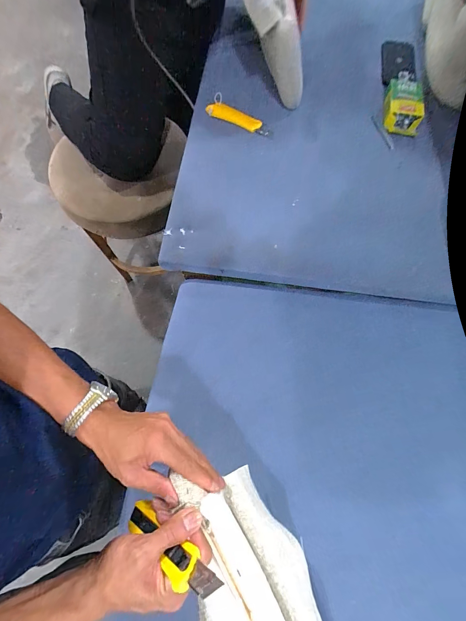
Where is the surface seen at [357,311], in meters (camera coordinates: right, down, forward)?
(0.247, 0.002, 0.564)

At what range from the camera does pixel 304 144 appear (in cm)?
63.0

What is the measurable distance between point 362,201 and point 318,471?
53.0 cm

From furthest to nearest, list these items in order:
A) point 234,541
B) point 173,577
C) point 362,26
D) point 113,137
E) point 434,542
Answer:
point 113,137
point 362,26
point 434,542
point 234,541
point 173,577

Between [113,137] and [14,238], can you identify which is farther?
[14,238]

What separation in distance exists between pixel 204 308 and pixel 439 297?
0.47m

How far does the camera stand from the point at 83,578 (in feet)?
0.87

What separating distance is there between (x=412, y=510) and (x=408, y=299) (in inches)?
14.69

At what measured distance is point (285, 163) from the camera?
610 millimetres

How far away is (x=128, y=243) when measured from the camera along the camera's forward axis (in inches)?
54.84

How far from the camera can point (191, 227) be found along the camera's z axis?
583 mm

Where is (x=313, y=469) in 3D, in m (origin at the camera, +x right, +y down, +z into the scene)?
(0.138, 0.274, 0.489)

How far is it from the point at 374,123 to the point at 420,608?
2.985 feet

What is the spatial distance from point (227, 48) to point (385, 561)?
1079 mm

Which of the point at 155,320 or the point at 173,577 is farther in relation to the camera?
the point at 155,320

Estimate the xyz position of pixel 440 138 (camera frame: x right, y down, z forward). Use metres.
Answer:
(0.459, -0.380, 0.626)

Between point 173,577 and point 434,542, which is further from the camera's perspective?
point 434,542

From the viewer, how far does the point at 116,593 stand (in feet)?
0.83

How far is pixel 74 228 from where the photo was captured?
57.83 inches

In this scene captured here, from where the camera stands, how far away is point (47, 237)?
148.4 cm

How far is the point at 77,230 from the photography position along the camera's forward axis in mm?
1463

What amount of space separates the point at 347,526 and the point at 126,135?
1263 mm

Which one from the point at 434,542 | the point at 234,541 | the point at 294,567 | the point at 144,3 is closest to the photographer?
the point at 234,541
